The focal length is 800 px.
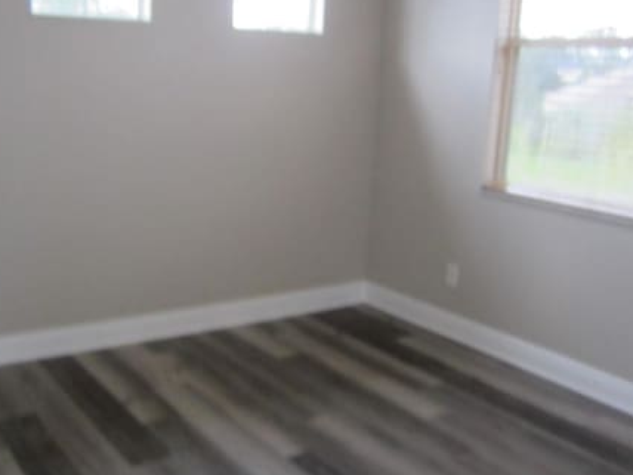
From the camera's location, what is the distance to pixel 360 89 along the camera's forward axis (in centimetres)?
463

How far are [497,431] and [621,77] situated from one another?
63.1 inches

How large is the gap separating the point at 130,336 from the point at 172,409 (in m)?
0.81

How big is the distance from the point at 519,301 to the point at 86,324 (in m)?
2.14

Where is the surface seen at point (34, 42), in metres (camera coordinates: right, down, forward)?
(-1.24, -0.86, 3.47)

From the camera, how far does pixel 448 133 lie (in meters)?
4.29

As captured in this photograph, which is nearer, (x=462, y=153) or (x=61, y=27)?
(x=61, y=27)

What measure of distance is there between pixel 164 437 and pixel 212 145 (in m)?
1.62

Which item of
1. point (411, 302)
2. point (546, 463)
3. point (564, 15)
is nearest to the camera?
point (546, 463)

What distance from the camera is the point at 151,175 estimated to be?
3.94 m

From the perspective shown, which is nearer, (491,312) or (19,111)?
(19,111)

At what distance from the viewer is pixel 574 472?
301 cm

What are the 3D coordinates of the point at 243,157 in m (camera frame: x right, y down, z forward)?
(-0.39, -0.43, 4.24)

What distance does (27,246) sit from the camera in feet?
12.0

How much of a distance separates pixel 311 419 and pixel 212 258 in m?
1.26

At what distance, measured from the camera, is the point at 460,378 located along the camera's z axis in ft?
12.6

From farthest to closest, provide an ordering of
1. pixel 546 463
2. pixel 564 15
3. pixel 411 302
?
pixel 411 302
pixel 564 15
pixel 546 463

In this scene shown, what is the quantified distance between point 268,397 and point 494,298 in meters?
1.34

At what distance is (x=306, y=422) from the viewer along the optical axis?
3.29 m

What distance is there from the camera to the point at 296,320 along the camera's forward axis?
4.55 m

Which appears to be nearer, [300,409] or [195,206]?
[300,409]

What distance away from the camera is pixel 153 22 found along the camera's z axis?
377 centimetres

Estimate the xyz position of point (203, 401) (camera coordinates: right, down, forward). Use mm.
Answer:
(-486, 704, 3414)
